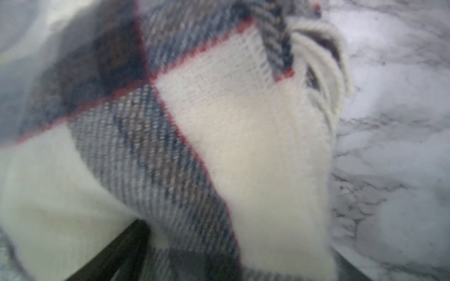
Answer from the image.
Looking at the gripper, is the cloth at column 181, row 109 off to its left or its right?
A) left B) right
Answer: A
